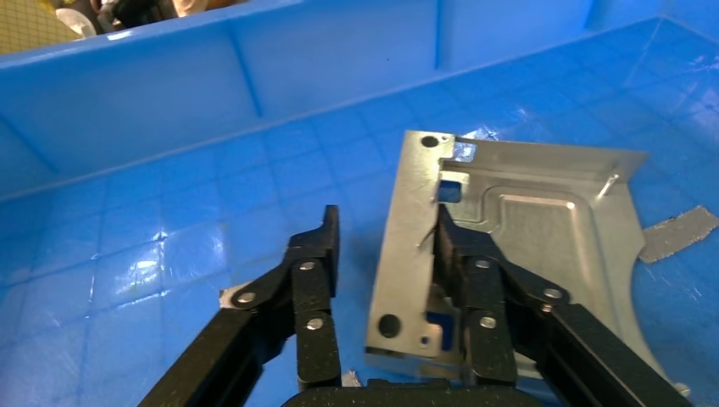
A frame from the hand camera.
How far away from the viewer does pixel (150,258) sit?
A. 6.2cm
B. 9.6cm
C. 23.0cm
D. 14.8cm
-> C. 23.0cm
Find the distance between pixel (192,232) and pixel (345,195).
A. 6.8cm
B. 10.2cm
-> B. 10.2cm
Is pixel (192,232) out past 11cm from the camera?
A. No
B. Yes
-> B. Yes
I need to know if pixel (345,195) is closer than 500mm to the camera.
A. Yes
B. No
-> A. Yes
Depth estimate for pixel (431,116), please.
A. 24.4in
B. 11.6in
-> B. 11.6in
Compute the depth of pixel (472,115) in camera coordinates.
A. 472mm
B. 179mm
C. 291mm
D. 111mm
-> C. 291mm
